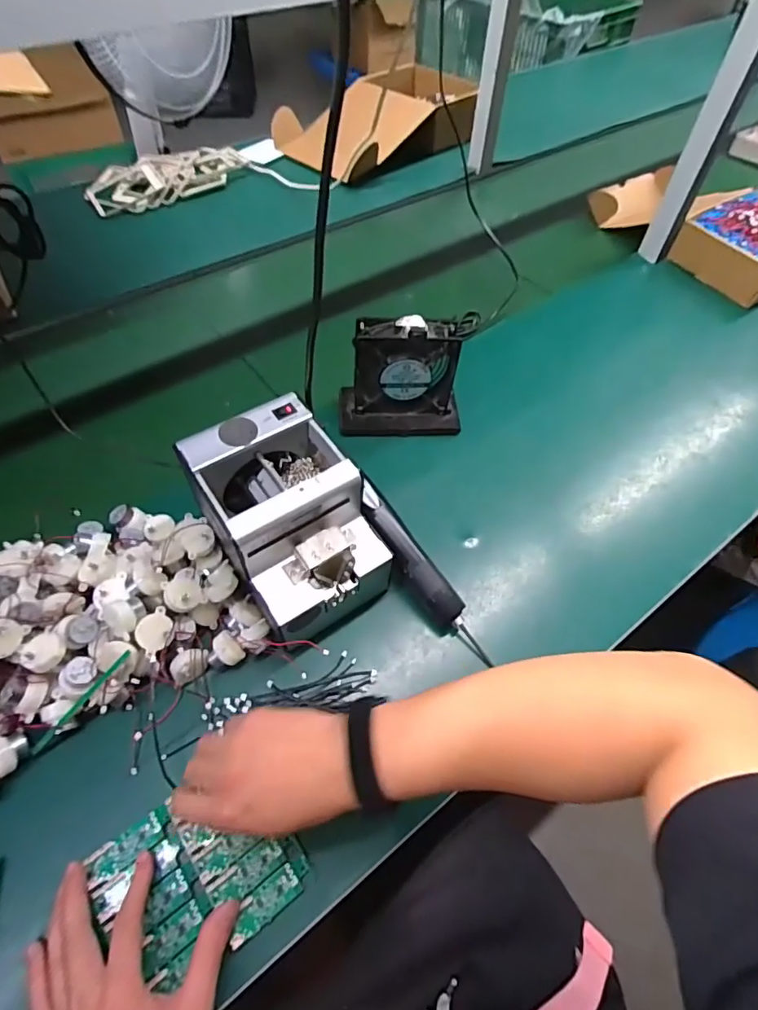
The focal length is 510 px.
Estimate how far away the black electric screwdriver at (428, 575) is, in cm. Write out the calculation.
Edges: (362, 495), (491, 668)
Real size across the line of sight ≈ 22.3 cm
Apparent size = √((491 - 362)² + (668 - 495)²) = 216 px
Depth = focal length · real size / apparent size = 510 · 22.3 / 216 = 52.7 cm
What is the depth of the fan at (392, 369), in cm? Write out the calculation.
Edges: (338, 401), (455, 401)
Real size across the line of sight ≈ 14.5 cm
Apparent size = 455 - 338 = 117 px
Depth = focal length · real size / apparent size = 510 · 14.5 / 117 = 63.2 cm
